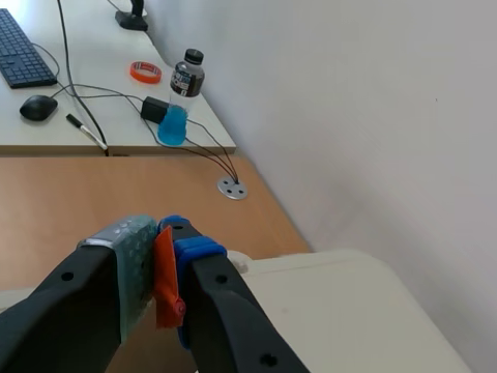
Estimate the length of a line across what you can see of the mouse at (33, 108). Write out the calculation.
True size ≈ 7.4 cm
Endpoints: (21, 108), (56, 108)
Size in pixels = 56 − 21 = 35 px
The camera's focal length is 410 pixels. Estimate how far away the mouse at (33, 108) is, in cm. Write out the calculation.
Depth = focal length × true size ÷ size in pixels = 410 × 7.4 ÷ 35 = 86.7 cm
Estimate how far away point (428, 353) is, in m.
0.46
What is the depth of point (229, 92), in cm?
108.7
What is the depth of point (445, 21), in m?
0.58
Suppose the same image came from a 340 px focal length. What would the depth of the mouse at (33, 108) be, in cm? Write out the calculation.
Depth = focal length × true size ÷ size in pixels = 340 × 7.4 ÷ 35 = 71.9 cm
